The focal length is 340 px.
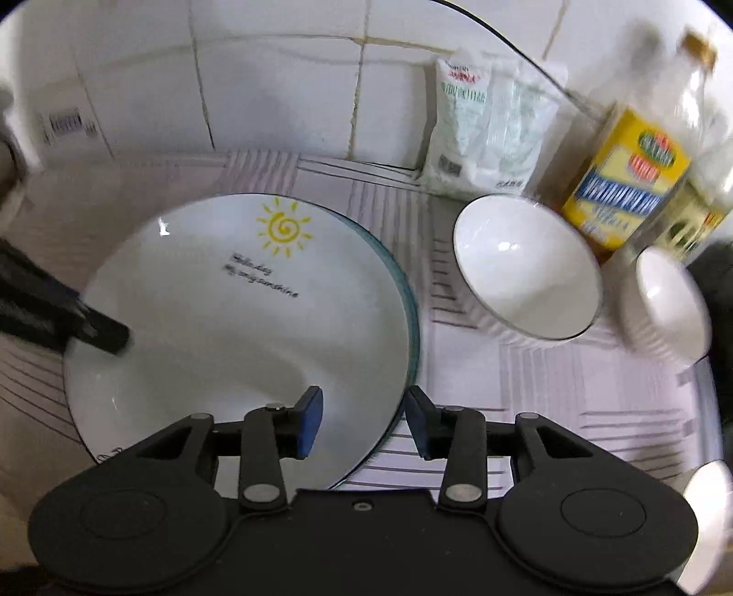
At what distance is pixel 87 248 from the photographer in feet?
0.761

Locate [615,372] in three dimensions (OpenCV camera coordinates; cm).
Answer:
(21.8, 4.7, 22.6)

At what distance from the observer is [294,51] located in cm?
22.4

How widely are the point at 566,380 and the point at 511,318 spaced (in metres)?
0.065

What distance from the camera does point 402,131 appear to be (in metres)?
0.289

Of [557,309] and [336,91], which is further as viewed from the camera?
[336,91]

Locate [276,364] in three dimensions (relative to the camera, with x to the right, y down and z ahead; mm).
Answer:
(-44, 25, 177)

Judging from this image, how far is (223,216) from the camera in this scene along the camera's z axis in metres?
0.189

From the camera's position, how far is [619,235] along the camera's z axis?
0.809 feet

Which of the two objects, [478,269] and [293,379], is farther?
[478,269]

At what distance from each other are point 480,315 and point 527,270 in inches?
3.19

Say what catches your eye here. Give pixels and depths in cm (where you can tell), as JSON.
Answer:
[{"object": "clear bottle", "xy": [697, 92]}, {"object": "white bag", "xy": [486, 124], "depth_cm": 22.1}, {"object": "yellow-labelled bottle", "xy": [628, 179], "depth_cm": 20.0}]

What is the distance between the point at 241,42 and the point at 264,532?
0.336 m

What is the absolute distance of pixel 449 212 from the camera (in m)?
0.284

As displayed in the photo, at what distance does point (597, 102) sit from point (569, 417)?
28.7 centimetres

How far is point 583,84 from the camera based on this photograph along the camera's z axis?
20.3 cm

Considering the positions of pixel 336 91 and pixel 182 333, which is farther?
pixel 336 91

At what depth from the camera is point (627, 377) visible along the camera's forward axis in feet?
0.737
